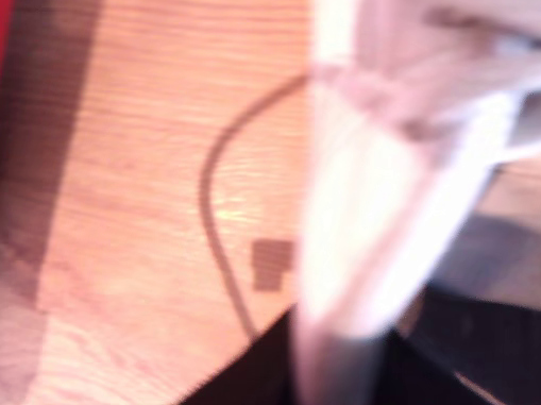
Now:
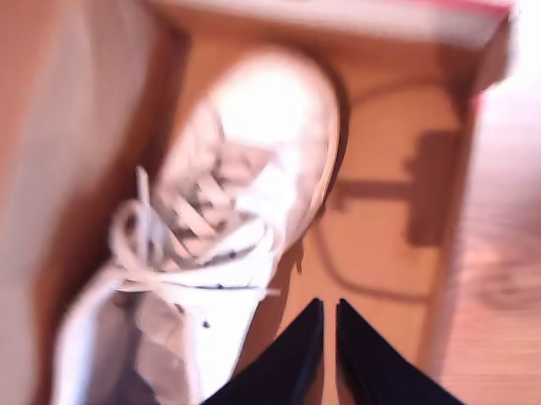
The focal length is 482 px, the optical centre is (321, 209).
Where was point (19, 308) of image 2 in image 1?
out of view
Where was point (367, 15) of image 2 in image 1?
out of view
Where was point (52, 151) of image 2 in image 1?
out of view
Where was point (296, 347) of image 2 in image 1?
on the gripper
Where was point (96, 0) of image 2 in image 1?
out of view
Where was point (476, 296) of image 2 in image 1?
out of view
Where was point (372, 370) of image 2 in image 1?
on the gripper
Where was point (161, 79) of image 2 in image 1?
out of view
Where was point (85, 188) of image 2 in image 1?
out of view
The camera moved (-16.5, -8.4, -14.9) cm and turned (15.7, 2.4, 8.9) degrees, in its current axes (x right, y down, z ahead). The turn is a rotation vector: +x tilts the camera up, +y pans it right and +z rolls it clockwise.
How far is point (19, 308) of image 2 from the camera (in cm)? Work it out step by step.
Match in image 1: out of view, so can't triangulate
Estimated depth ≈ 25.0 cm
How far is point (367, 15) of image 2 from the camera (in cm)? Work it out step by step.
Match in image 1: out of view, so can't triangulate
Estimated depth ≈ 23.3 cm
